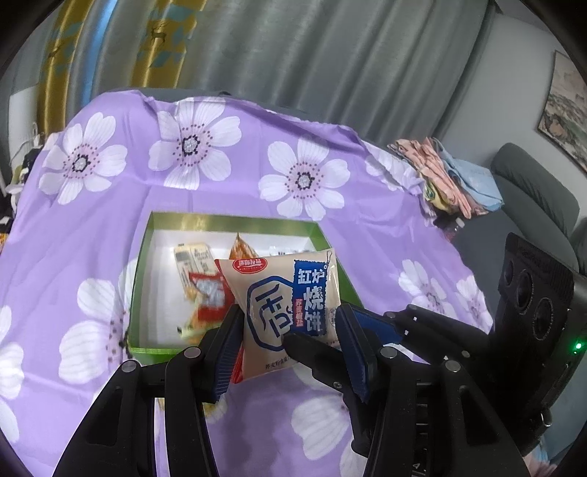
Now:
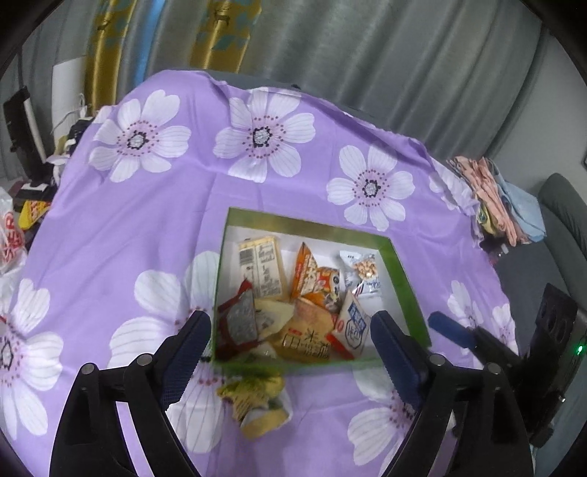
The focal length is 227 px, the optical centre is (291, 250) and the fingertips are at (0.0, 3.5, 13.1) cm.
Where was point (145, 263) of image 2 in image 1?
[86, 273]
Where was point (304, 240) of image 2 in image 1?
[234, 236]
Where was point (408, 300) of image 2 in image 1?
[341, 281]
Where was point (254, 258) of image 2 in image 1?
[191, 259]
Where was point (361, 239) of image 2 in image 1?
[289, 228]
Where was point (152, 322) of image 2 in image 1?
[92, 324]
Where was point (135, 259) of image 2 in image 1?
[78, 271]
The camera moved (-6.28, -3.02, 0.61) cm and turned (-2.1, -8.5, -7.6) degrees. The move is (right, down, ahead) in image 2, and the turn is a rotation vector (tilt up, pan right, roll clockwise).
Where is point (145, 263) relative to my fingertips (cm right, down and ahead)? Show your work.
Match in image 1: (86, 273)
Lens distortion: too large to triangulate
Depth by eye ~ 25.7 cm
Right of the camera ~ -19.6 cm
Down from the camera ~ 1.7 cm
From the fingertips = (right, down, depth) - fingertips = (-19.6, 1.7, 25.7) - (0.0, 3.5, 13.1) = (-19.6, -1.8, 12.6) cm
Between the fingers? no
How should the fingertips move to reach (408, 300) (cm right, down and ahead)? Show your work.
Match in image 1: (341, 281)
Lens distortion: too large to triangulate
Depth by eye ~ 30.2 cm
Right of the camera ~ 17.6 cm
Down from the camera ~ 7.5 cm
From the fingertips = (right, down, depth) - fingertips = (17.6, 7.5, 30.2) - (0.0, 3.5, 13.1) = (17.6, 4.0, 17.1) cm
Between the fingers? no
